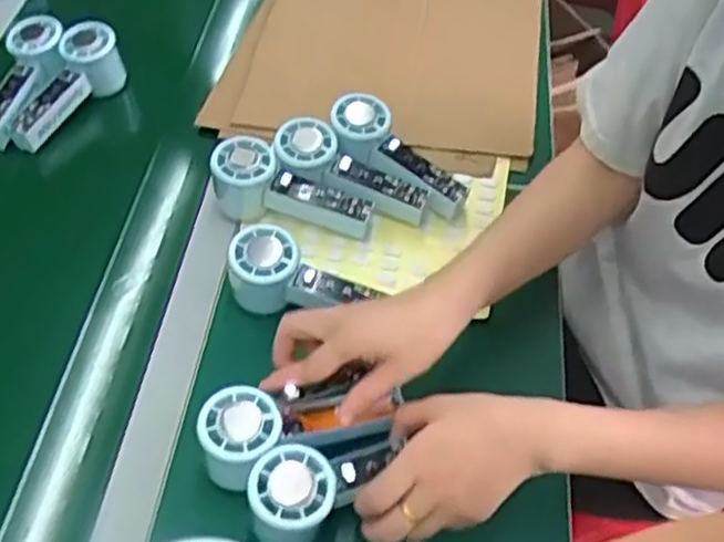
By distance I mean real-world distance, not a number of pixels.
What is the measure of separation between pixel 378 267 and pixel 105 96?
36.7 centimetres

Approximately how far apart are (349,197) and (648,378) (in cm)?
30.7

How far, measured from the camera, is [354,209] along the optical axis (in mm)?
682

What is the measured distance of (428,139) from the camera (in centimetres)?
119.2

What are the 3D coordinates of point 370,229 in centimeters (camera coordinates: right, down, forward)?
(0.8, -3.8, 70.0)

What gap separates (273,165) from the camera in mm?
682

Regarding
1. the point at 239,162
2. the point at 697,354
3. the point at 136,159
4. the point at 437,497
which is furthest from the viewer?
the point at 136,159

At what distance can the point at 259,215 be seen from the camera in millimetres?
702

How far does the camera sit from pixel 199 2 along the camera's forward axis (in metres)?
1.440

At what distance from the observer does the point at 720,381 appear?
0.599 meters

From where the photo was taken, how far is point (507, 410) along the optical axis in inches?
20.34

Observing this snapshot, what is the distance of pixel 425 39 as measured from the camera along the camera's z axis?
1.065 metres

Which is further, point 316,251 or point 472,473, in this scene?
point 316,251

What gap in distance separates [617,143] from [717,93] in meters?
0.099

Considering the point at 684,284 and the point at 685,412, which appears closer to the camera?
the point at 685,412

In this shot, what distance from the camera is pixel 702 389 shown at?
613 mm

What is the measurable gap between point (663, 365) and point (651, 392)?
0.031 metres

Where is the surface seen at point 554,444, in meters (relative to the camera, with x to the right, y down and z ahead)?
(0.127, 0.114, 0.505)

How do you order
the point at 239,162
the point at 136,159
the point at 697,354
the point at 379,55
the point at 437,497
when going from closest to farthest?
the point at 437,497, the point at 697,354, the point at 239,162, the point at 136,159, the point at 379,55

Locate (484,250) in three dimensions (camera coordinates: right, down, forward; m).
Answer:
(0.096, -0.016, 0.603)

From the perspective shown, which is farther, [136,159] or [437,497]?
[136,159]

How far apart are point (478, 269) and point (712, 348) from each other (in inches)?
7.60

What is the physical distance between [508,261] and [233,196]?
0.845ft
